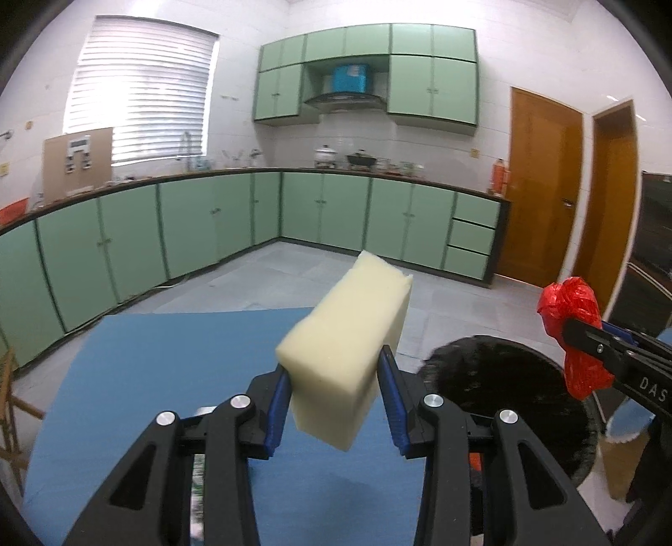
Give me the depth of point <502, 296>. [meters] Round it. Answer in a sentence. Point <502, 296> has a depth from the camera of 1.8 m.
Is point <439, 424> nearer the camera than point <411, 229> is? yes
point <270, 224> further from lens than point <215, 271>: yes
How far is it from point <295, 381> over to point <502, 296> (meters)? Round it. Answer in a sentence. Point <295, 381> and point <502, 296> are 2.2 m apart.
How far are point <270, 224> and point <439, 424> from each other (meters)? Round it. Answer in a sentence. From point <270, 224> to point <439, 424> it is 2.5 m.
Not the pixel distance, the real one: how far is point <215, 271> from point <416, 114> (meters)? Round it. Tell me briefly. Straight-line distance, point <215, 271> to point <416, 114>: 2.1 m.
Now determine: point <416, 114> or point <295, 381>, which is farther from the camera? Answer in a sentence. Checking point <416, 114> against point <295, 381>, the farther from the camera turns out to be point <416, 114>.
